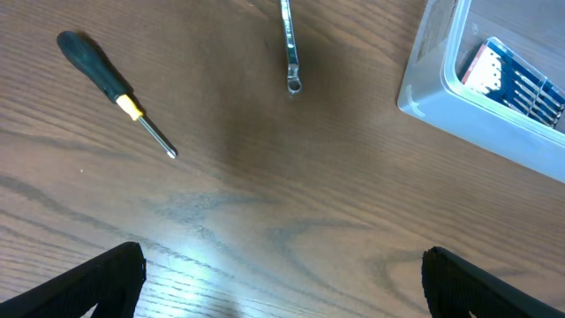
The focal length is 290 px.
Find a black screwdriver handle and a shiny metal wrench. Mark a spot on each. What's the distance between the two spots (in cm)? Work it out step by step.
Black screwdriver handle: pixel (79, 51), depth ≈ 25.6 cm
Shiny metal wrench: pixel (293, 79), depth ≈ 29.8 cm
Gap in the image plane ≈ 19.5 cm
Depth gap = 29.8 − 25.6 = 4.2 cm
Distance = √(gap in the image plane² + depth gap²) = √(19.5² + 4.2²) = 19.9 cm
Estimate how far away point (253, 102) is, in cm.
29.5
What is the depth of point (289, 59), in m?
0.300
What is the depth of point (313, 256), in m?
0.291
